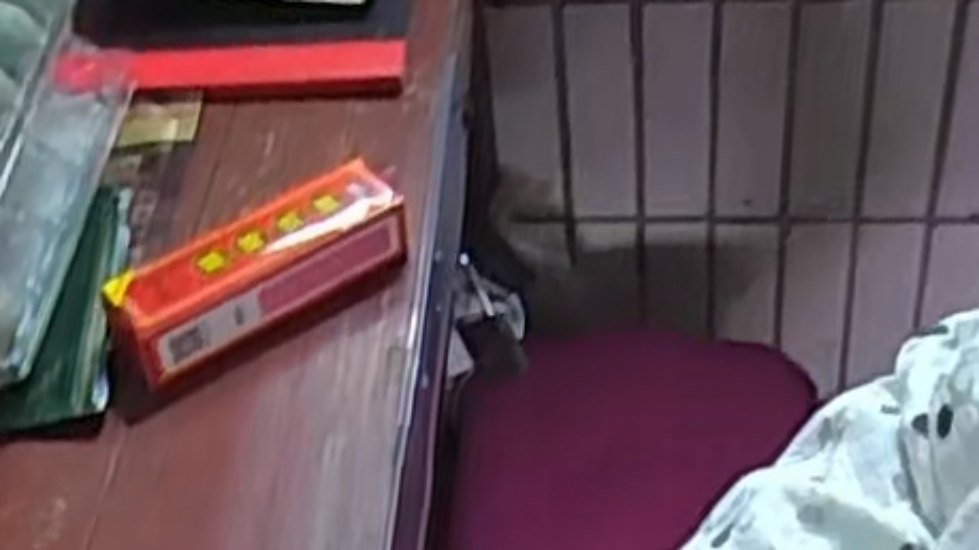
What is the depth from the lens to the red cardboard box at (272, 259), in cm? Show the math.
Edges: (120, 343), (397, 191)
True span parallel to the image plane ≈ 14.1 cm
Span in pixels = √((397 − 120)² + (343 − 191)²) = 316 px
Focal length ≈ 1420 px
Depth = focal length × true span / span in pixels = 1420 × 14.1 / 316 = 63.4 cm
